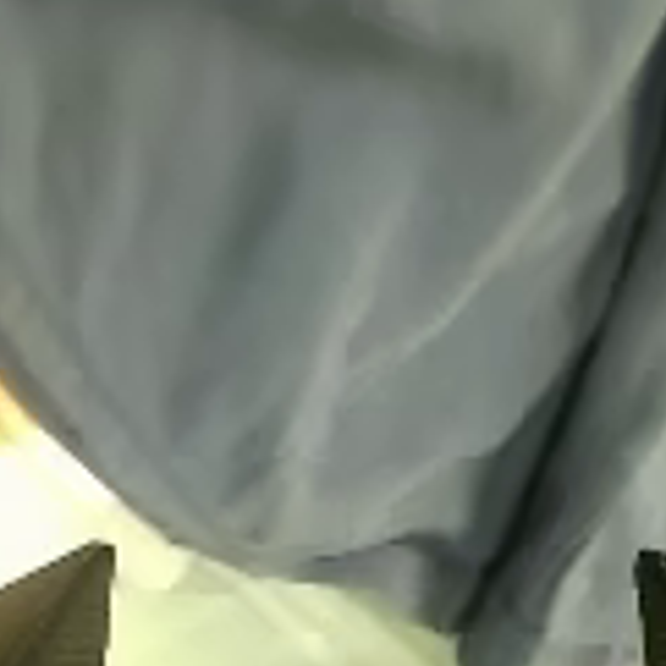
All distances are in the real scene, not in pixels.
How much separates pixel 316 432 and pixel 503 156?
2.34 inches

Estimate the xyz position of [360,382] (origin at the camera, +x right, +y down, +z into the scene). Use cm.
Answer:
(0.5, 0.9, 23.8)

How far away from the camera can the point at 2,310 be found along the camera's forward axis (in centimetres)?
18.1

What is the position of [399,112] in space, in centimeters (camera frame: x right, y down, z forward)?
(1.1, -3.6, 21.6)

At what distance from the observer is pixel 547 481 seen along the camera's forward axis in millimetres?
288

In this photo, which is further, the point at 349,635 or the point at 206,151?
the point at 349,635

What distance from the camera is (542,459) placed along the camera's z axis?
290 millimetres

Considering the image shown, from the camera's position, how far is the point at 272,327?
21.5 centimetres

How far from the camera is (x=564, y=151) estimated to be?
24.7 centimetres

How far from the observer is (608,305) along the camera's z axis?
28.2cm

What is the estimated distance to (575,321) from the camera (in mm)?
277

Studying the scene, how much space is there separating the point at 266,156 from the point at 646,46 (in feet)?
0.302

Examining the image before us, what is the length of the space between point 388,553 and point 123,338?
0.089 m

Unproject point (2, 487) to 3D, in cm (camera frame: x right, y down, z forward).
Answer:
(-4.8, 2.2, 19.3)

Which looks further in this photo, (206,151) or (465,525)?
(465,525)

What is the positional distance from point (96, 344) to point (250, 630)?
0.256 feet

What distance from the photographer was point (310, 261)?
21.6 cm

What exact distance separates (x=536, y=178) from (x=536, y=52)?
25mm

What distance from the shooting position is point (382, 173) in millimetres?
218

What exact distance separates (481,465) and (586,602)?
5.6 centimetres

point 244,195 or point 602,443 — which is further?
point 602,443
